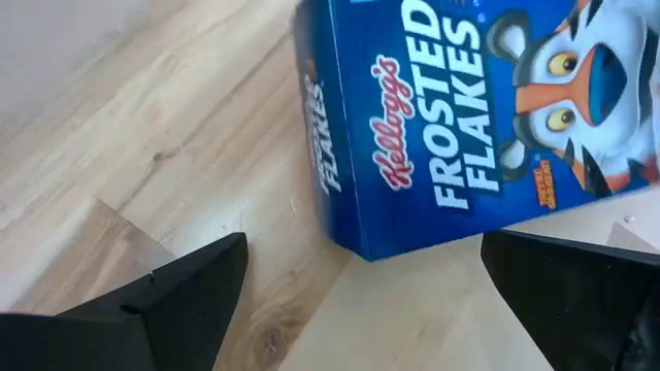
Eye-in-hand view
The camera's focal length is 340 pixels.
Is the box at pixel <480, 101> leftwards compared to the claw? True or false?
false

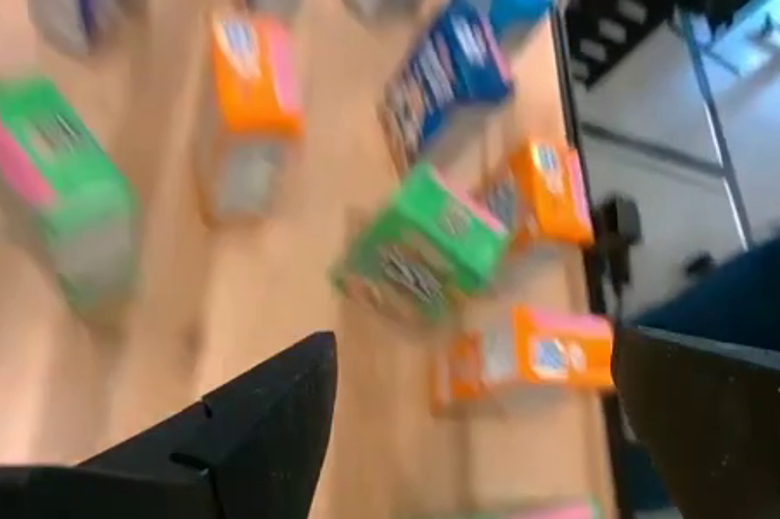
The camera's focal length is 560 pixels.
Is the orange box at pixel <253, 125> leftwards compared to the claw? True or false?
true

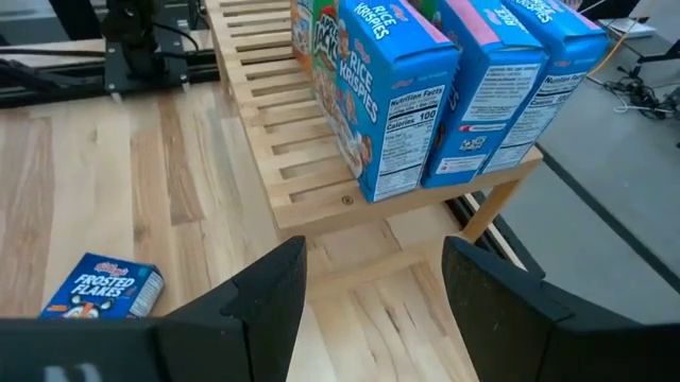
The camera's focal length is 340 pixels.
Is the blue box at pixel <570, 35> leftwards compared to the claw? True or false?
false

